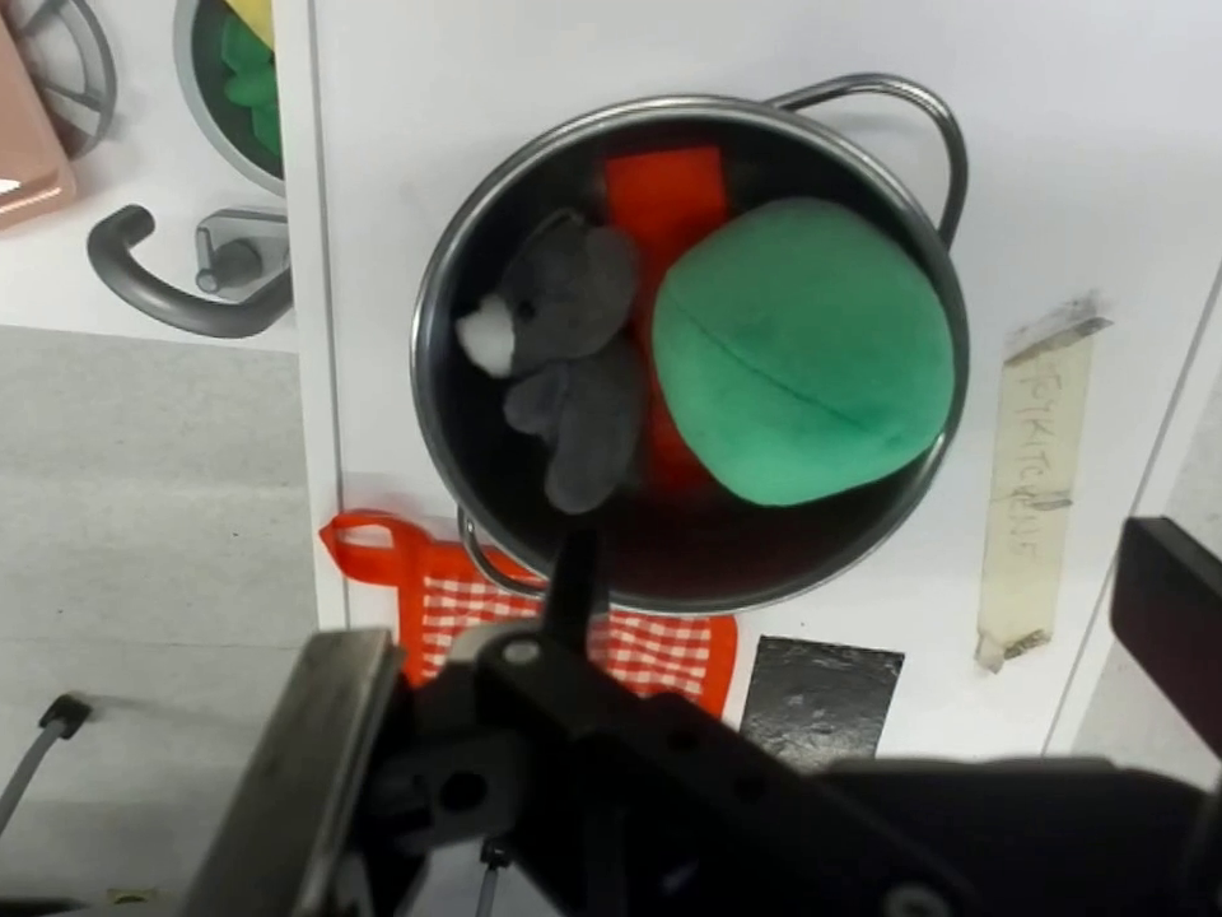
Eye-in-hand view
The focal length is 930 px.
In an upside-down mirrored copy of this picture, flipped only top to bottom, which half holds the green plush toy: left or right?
right
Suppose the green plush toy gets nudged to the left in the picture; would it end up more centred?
yes
